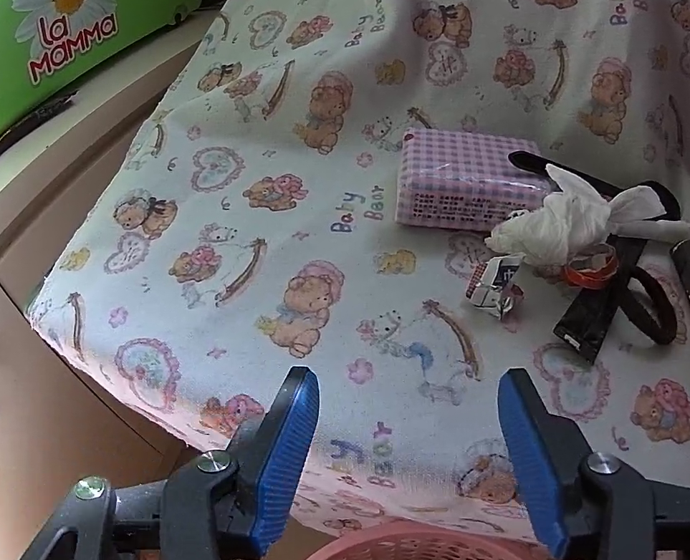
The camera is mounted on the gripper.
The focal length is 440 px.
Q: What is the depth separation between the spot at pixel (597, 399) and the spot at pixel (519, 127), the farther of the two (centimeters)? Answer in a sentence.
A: The depth gap between the spot at pixel (597, 399) and the farther spot at pixel (519, 127) is 8.4 centimetres.
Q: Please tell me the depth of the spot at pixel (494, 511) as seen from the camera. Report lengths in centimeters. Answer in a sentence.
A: Along the camera's viewing axis, the spot at pixel (494, 511) is 13.8 centimetres out.
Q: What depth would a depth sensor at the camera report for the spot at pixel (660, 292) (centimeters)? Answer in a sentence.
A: Measured from the camera, the spot at pixel (660, 292) is 16.5 centimetres away.
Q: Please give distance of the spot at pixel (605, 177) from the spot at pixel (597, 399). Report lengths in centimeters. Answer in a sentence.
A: The straight-line distance between the spot at pixel (605, 177) and the spot at pixel (597, 399) is 13.7 centimetres.
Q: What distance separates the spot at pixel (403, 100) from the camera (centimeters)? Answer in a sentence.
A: Seen from the camera, the spot at pixel (403, 100) lies at a depth of 24.4 centimetres.
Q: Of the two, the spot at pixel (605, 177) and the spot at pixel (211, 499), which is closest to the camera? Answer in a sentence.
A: Measured from the camera, the closer of the spot at pixel (605, 177) and the spot at pixel (211, 499) is the spot at pixel (211, 499).
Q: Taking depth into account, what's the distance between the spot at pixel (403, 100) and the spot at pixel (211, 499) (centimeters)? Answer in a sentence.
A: The distance from the spot at pixel (403, 100) to the spot at pixel (211, 499) is 23.4 centimetres.
